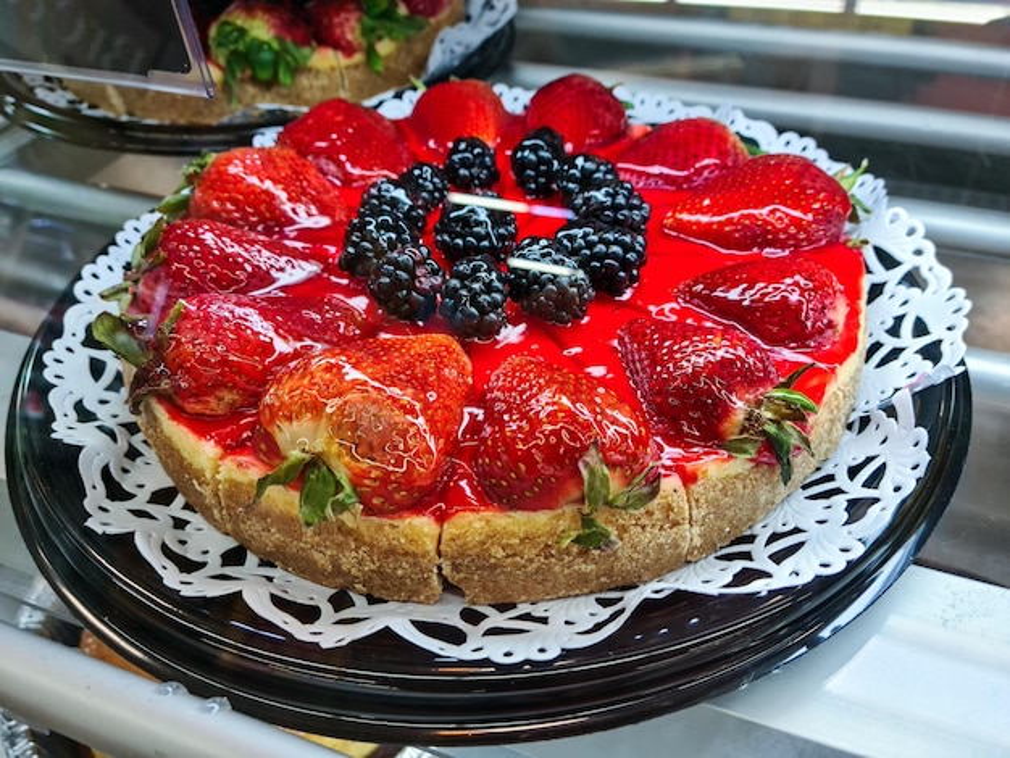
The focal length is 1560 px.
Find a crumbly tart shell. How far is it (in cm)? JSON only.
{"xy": [486, 534], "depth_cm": 44.4}
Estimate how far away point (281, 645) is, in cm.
43.0
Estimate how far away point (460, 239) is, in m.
0.510
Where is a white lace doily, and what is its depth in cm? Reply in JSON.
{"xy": [554, 623], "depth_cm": 44.0}
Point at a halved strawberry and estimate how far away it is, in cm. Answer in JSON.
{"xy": [228, 345], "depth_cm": 46.5}
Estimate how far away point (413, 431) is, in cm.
43.4
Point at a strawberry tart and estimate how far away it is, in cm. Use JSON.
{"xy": [494, 339], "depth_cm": 49.0}
